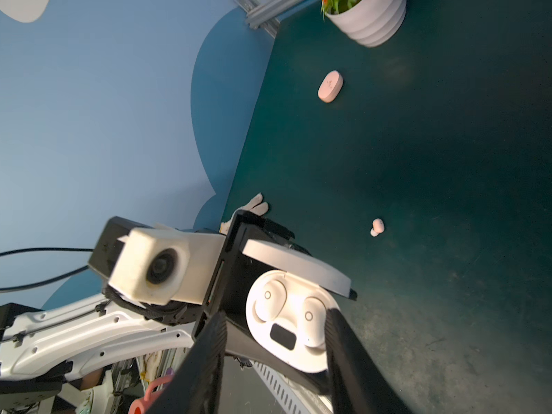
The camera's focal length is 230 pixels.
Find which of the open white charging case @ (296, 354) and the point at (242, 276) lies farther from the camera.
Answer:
I'd go with the point at (242, 276).
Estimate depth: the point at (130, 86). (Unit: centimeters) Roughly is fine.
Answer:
About 55 centimetres.
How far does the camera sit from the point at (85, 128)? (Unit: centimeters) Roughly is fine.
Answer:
About 52 centimetres from the camera.
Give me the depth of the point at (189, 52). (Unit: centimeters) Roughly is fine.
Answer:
It's about 61 centimetres away.
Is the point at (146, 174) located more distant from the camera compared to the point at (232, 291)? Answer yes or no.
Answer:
Yes
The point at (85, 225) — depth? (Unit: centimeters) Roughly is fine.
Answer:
It's roughly 57 centimetres from the lens.
